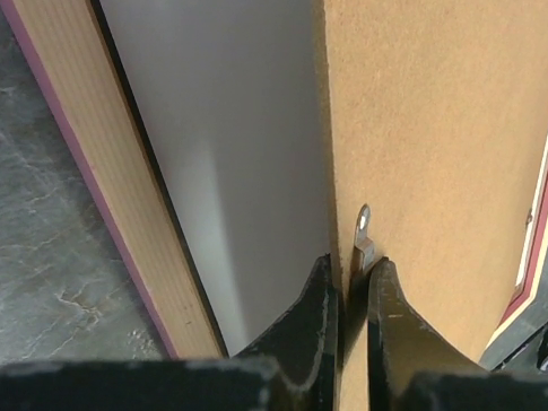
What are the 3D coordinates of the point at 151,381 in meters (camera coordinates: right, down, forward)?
(-0.008, 0.012, 0.035)

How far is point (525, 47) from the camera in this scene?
0.22m

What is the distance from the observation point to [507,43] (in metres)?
0.20

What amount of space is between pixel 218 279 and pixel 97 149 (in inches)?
3.25

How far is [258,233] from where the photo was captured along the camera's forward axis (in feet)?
0.74

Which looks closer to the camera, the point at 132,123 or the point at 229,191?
the point at 132,123

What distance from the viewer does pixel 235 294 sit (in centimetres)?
23.4

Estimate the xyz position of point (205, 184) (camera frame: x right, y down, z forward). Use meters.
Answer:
(-0.026, -0.008, 0.200)

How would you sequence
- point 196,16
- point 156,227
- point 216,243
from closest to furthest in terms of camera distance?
point 196,16 → point 156,227 → point 216,243

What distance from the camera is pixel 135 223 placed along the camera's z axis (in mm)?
185

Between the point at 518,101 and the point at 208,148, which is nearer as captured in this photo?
the point at 208,148

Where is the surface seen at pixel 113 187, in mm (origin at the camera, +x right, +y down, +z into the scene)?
(-52, -6, 175)

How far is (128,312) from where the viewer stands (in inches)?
8.08

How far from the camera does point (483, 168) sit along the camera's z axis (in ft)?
0.72

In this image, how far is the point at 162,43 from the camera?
0.548ft

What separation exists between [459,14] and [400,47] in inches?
1.66

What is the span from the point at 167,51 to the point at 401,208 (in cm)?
9.3

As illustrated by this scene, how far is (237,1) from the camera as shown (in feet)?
0.57

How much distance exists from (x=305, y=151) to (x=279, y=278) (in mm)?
67

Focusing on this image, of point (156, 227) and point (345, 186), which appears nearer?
point (345, 186)

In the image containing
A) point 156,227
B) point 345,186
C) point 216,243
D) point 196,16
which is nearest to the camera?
point 345,186

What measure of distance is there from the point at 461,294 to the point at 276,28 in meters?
0.16
